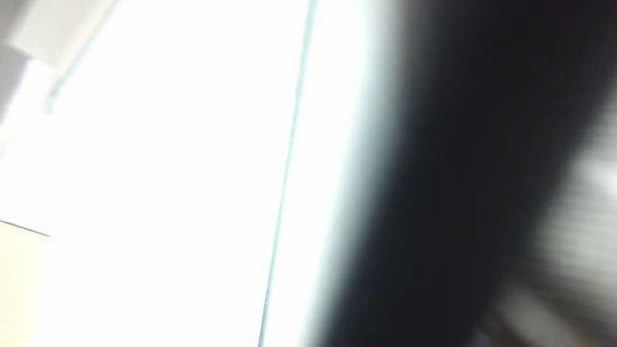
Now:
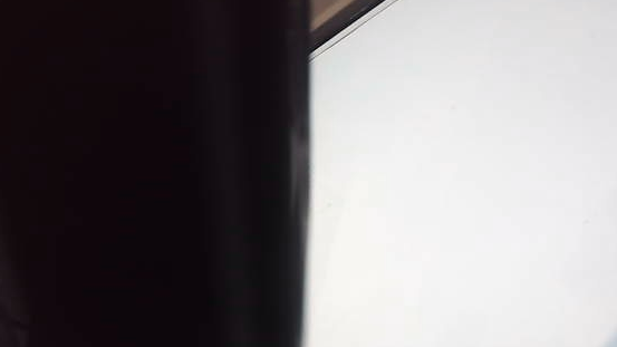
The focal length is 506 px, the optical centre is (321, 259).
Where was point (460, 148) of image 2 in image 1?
[126, 164]
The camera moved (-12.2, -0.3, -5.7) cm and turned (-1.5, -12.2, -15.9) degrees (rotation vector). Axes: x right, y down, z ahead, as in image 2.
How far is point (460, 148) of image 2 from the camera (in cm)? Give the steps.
Same point in image 1: (126, 164)
Lens distortion: small
Without the rotation = (126, 164) rotated by (1.5, 12.2, 15.9) degrees = (273, 122)
Disparity in x = 273 - 460 = -187 px
Pixels from centre = 273 - 321 = -48 px
Depth = (focal length × move right - pixels from centre × move ahead) / disparity = (506 × (-12.2) - (-48) × (-5.7)) / (-187) = (-6173.2 - 273.6) / (-187) = -6446.8 / (-187) = 34.5 cm
